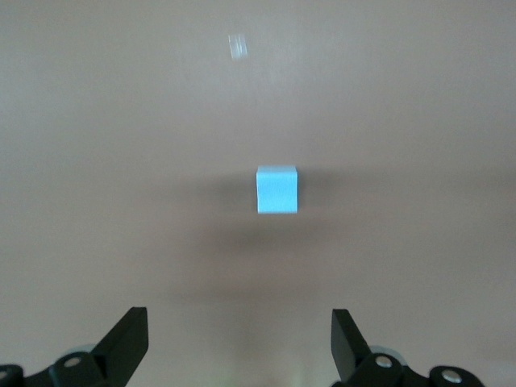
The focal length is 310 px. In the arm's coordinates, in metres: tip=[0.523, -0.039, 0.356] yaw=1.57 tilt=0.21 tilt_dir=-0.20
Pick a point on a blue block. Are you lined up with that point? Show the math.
Blue block: at (276, 181)
Going straight down, the gripper lands at: (261, 178)
Offset right in the image ≈ 0.022 m
Offset up in the image ≈ -0.004 m
Image right, in the arm's axes = (cos(yaw), sin(yaw)) = (cos(1.57), sin(1.57)) = (0.001, 1.000)
Image up, in the arm's axes = (-sin(yaw), cos(yaw)) = (-1.000, 0.001)
Move = offset right × image right + offset up × image up = 0.022 × (0.001, 1.000) + (-0.004) × (-1.000, 0.001) = (0.004, 0.022) m
Goal = tip + move = (0.523, -0.039) + (0.004, 0.022) = (0.527, -0.017) m
Length of the move = √(0.004² + 0.022²) = 0.022 m
Lined up (within 0.02 m)? 0.022 ≥ 0.02, so no
